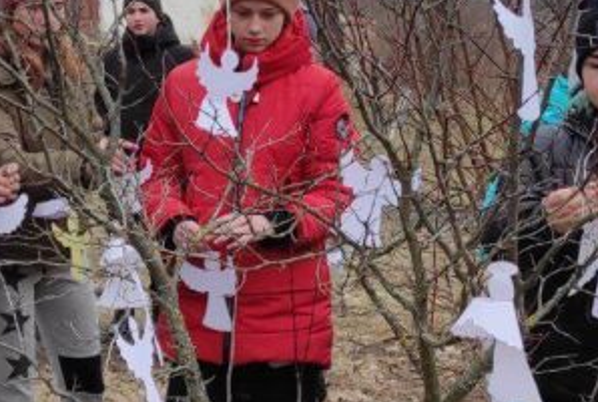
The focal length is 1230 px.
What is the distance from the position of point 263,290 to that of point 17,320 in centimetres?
60

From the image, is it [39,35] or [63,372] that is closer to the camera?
[39,35]

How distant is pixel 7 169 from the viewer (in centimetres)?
273

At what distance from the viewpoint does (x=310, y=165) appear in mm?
2815

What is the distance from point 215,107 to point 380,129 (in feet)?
2.01

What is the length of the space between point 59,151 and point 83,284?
16.0 inches

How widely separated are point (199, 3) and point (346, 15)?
47.4ft

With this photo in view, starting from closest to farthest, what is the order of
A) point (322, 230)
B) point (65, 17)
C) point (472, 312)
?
point (472, 312) < point (65, 17) < point (322, 230)

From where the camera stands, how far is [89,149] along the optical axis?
1.82 meters

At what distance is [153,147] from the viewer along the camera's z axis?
9.38 feet

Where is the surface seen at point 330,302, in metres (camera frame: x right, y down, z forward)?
(0.07, 0.23, 2.81)

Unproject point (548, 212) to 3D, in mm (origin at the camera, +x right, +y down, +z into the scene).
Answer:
(353, 15, 1743)

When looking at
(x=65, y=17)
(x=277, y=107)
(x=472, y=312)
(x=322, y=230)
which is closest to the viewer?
(x=472, y=312)

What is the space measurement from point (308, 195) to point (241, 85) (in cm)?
39

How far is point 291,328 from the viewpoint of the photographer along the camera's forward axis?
284 centimetres

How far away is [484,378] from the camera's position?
1.99 meters

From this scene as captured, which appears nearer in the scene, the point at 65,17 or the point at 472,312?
the point at 472,312

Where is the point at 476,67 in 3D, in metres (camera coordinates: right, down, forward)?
(0.44, -0.33, 3.05)

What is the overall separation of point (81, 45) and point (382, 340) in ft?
14.0

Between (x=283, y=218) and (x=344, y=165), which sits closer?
(x=344, y=165)

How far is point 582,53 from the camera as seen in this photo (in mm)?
2270

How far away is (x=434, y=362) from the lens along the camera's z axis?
5.86ft

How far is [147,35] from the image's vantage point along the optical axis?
206 inches
